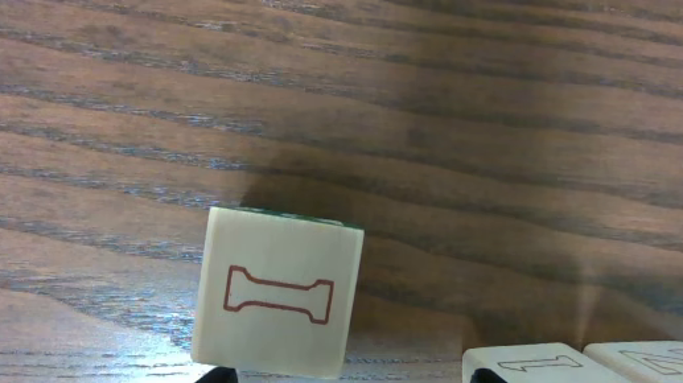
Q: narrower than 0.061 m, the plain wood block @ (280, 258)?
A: yes
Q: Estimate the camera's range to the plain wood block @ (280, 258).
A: Close to 8.0 cm.
